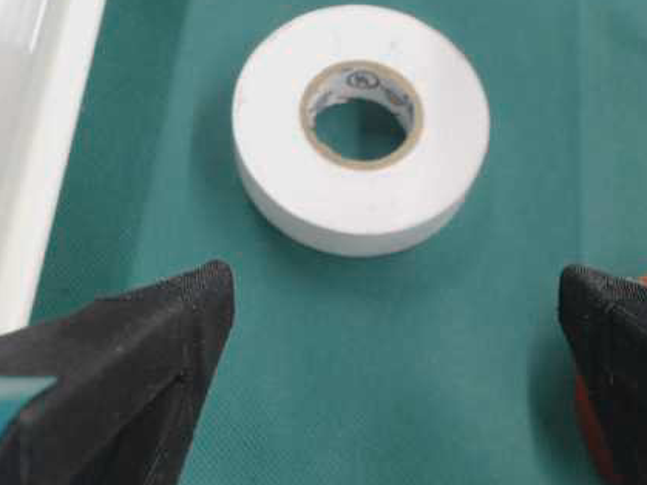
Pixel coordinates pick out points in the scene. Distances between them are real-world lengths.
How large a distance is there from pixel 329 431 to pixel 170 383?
13.1cm

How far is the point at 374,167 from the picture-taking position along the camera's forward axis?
278 millimetres

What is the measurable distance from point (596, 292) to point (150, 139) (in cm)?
18.0

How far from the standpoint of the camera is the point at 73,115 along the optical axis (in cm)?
25.8

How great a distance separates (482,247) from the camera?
0.293 meters

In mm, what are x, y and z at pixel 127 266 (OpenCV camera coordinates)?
(-56, 7, 283)

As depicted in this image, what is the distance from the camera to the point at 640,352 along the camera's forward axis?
0.129 meters

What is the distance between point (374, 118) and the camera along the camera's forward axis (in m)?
0.305

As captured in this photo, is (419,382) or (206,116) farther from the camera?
(206,116)

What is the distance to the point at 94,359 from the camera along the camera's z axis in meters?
0.116

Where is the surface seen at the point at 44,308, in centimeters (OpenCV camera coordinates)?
(-7.7, 1.8, 27.7)

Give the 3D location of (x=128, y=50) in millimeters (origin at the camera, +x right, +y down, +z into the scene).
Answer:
(-60, -59, 308)

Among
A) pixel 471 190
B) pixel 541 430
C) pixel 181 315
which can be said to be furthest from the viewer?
pixel 471 190

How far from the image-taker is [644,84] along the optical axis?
0.317m

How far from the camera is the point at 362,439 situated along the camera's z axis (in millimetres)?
269

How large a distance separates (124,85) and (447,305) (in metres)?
0.118

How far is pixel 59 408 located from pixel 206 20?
0.226 metres

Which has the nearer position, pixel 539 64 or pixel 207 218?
pixel 207 218

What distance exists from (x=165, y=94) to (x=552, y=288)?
13.1 centimetres

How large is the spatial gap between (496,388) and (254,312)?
7.2 cm

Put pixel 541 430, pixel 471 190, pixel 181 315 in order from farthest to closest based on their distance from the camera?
pixel 471 190
pixel 541 430
pixel 181 315

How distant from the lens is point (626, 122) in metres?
0.311

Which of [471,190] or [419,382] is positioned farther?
[471,190]
